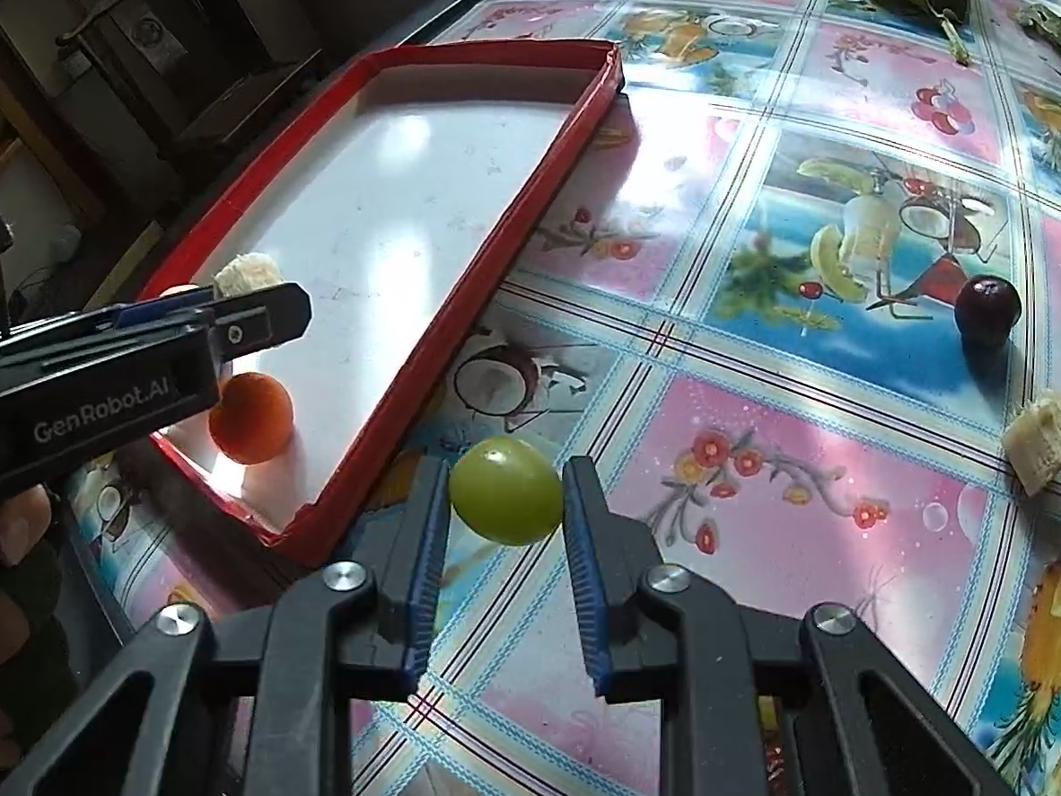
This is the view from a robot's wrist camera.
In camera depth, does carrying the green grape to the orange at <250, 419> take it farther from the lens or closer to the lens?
Farther.
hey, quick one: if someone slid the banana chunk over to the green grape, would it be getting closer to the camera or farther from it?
Closer.
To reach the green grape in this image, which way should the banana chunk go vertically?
Down.
